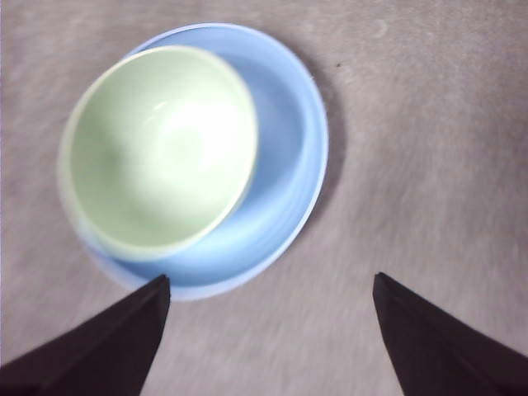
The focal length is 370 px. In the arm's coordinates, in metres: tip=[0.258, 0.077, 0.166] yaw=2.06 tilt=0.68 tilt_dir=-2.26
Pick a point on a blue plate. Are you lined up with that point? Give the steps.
Blue plate: at (272, 214)
Going straight down, the gripper lands at: (331, 289)
Error right in the picture ≈ -0.039 m
Error up in the picture ≈ 0.052 m
Picture right, in the arm's axes = (cos(yaw), sin(yaw)) = (cos(2.06), sin(2.06)) = (-0.470, 0.883)
Picture up, in the arm's axes = (-sin(yaw), cos(yaw)) = (-0.883, -0.470)
Move = error right × picture right + error up × picture up = -0.039 × (-0.470, 0.883) + 0.052 × (-0.883, -0.470) = (-0.028, -0.059) m
Target = tip + move = (0.258, 0.077) + (-0.028, -0.059) = (0.230, 0.018) m
Length of the move = √((-0.028)² + (-0.059)²) = 0.065 m
Lined up (within 0.02 m)? 0.065 ≥ 0.02, so no
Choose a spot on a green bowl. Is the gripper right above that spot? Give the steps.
Green bowl: at (158, 153)
Going straight down, the gripper lands at: (331, 289)
Error right in the picture ≈ -0.134 m
Error up in the picture ≈ 0.108 m
Picture right, in the arm's axes = (cos(yaw), sin(yaw)) = (cos(2.06), sin(2.06)) = (-0.470, 0.883)
Picture up, in the arm's axes = (-sin(yaw), cos(yaw)) = (-0.883, -0.470)
Move = error right × picture right + error up × picture up = -0.134 × (-0.470, 0.883) + 0.108 × (-0.883, -0.470) = (-0.032, -0.169) m
Target = tip + move = (0.258, 0.077) + (-0.032, -0.169) = (0.226, -0.092) m
Length of the move = √((-0.032)² + (-0.169)²) = 0.172 m
Lined up (within 0.02 m)? 0.172 ≥ 0.02, so no
